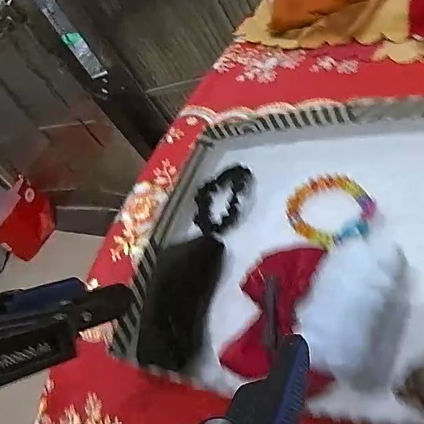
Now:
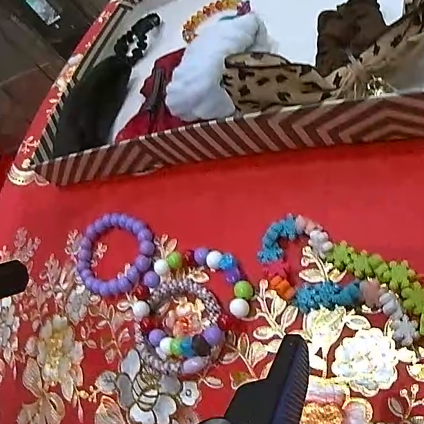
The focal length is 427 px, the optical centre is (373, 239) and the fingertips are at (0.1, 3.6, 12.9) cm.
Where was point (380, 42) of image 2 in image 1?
out of view
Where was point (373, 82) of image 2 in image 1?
out of view
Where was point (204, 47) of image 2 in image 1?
[341, 287]
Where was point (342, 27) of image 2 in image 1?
out of view
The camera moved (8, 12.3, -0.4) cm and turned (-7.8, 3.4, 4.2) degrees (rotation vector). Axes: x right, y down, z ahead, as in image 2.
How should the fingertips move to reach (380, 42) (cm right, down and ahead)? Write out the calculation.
Match in image 1: out of view, so can't triangulate
Estimated depth ≈ 20.7 cm
Right of the camera ≈ 0.3 cm
Down from the camera ≈ -10.3 cm
Offset = (right, down, depth) - fingertips = (0.3, -10.3, 20.7) - (0.1, 3.6, 12.9) = (0.2, -13.9, 7.8) cm
Would the fingertips close on that exact spot? no
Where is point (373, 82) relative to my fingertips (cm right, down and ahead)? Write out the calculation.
Match in image 1: out of view, so can't triangulate
Estimated depth ≈ 21.9 cm
Right of the camera ≈ 0.0 cm
Down from the camera ≈ -8.4 cm
Offset = (right, down, depth) - fingertips = (0.0, -8.4, 21.9) - (0.1, 3.6, 12.9) = (-0.1, -12.0, 9.0) cm
Would the fingertips close on that exact spot? no
